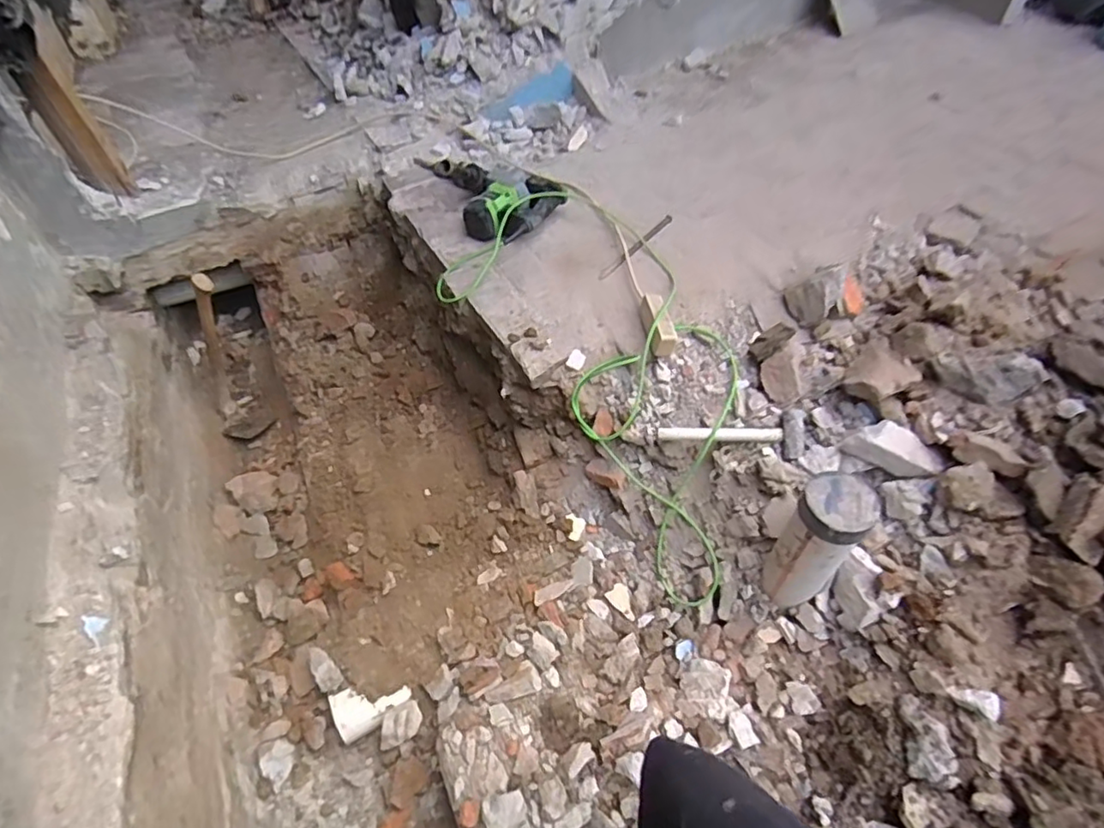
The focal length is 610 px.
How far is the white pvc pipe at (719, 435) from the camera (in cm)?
129.2
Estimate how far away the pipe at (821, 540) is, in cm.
113.2
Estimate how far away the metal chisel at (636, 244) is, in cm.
160.1
